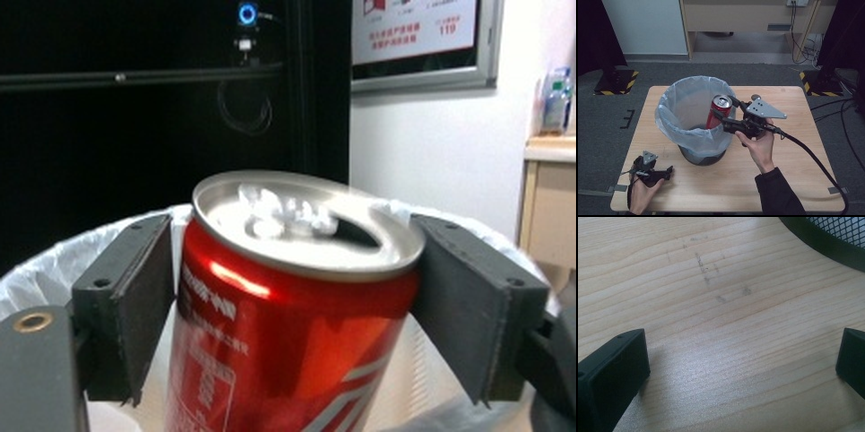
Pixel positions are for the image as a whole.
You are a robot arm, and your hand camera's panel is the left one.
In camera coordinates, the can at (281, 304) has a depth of 3.0 in.
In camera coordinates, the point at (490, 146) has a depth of 55.7 in.
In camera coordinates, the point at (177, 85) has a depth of 50.3 in.
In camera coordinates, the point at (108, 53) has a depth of 43.8 in.
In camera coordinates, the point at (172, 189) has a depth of 53.7 in.
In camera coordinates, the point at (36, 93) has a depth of 40.0 in.
